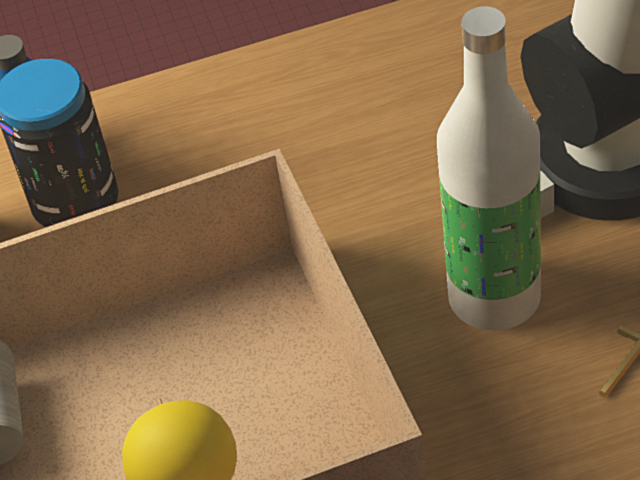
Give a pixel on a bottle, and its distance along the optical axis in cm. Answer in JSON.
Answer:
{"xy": [490, 186], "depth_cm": 119.8}

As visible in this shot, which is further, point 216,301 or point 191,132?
point 191,132

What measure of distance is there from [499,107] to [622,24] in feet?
0.460

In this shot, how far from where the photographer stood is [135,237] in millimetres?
1327

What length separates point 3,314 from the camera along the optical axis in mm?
1337

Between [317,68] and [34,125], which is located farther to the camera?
[317,68]

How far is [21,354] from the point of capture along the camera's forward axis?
4.466 ft

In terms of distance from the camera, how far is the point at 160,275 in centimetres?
137.0

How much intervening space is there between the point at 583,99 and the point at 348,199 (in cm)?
24.6

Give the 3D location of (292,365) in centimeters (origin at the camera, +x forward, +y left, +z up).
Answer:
(132.5, 2.2, -10.1)

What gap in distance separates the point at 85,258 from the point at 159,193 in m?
0.083

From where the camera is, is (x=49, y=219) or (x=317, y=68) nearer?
(x=49, y=219)

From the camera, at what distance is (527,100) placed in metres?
1.493

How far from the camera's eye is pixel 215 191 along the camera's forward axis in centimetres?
132.2

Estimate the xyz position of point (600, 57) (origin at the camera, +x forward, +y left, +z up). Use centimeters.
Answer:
(127.8, -21.8, 14.2)

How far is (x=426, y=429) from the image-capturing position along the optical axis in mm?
1275

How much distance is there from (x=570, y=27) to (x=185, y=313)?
15.45 inches

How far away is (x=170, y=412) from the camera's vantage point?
3.817ft
